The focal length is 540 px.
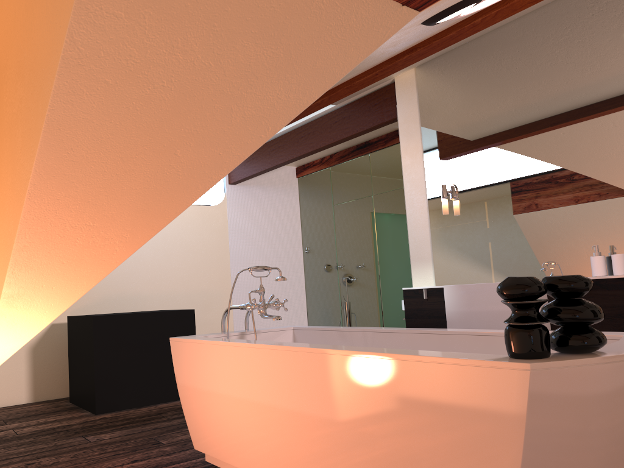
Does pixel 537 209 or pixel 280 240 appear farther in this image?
pixel 280 240

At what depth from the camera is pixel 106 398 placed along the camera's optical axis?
4.27m

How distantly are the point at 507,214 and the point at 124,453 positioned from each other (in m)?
2.74

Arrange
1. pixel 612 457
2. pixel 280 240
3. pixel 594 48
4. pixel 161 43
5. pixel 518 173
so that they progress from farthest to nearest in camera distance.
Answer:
pixel 280 240 > pixel 518 173 > pixel 594 48 > pixel 612 457 > pixel 161 43

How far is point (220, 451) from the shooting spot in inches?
100

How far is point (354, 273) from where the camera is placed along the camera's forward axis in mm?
6188

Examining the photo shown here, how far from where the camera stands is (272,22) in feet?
4.19

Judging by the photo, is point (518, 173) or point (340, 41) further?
point (518, 173)

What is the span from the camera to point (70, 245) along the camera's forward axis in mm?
1681

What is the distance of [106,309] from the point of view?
17.7ft

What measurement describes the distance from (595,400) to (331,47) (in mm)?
1099

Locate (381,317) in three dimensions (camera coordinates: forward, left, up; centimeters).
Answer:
(586, -75, -68)

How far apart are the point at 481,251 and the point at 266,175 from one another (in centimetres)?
372

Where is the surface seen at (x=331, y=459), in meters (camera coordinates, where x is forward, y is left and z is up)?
(1.88, -0.07, -0.71)

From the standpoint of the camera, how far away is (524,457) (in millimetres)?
1292

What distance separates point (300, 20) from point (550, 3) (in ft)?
8.76

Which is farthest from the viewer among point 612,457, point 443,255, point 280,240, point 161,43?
point 280,240

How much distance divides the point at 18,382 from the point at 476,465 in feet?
15.4

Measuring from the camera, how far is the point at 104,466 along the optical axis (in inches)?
113

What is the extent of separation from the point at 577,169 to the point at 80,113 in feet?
9.12

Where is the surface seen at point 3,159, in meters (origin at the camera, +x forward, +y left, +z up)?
(1.74, 0.99, 0.31)

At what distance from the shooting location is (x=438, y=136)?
393 centimetres
